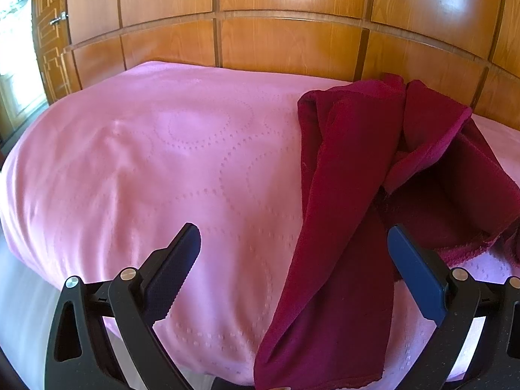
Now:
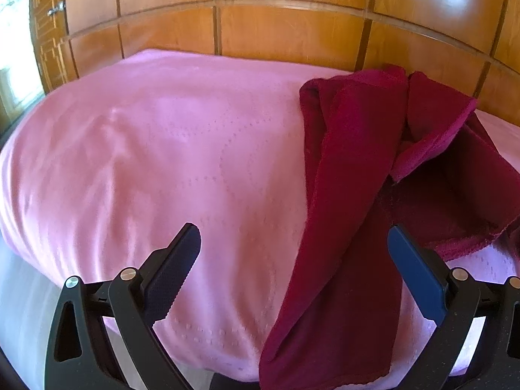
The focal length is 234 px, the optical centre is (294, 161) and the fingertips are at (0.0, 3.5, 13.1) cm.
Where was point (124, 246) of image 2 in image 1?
[128, 255]
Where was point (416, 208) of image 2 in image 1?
[410, 218]
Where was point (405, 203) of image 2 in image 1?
[399, 213]
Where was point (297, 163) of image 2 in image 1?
[294, 175]
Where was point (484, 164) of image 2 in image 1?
[478, 172]
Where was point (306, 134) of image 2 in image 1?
[303, 147]
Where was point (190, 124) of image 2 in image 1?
[191, 137]
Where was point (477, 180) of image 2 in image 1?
[471, 188]
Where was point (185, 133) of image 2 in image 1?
[186, 146]
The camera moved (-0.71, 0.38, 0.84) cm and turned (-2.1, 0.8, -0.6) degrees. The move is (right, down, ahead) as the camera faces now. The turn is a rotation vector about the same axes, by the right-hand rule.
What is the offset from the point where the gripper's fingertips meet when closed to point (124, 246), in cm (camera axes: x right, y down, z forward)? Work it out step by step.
In image 1: (128, 255)
Lens distortion: too large to triangulate
Depth by eye ≈ 16.2 cm
Right of the camera ≈ -15.6 cm
Down from the camera ≈ 7.8 cm
From the fingertips = (right, down, depth) - fingertips = (-15.6, 7.8, 16.2) - (0.0, 3.5, 13.1) = (-15.6, 4.3, 3.1) cm
Between the fingers? no
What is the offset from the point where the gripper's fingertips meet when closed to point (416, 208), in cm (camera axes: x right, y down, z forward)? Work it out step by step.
In image 1: (410, 218)
Lens distortion: too large to triangulate
Depth by eye ≈ 21.0 cm
Right of the camera ≈ 12.4 cm
Down from the camera ≈ 4.8 cm
From the fingertips = (right, down, depth) - fingertips = (12.4, 4.8, 21.0) - (0.0, 3.5, 13.1) = (12.4, 1.3, 7.9) cm
Between the fingers? no
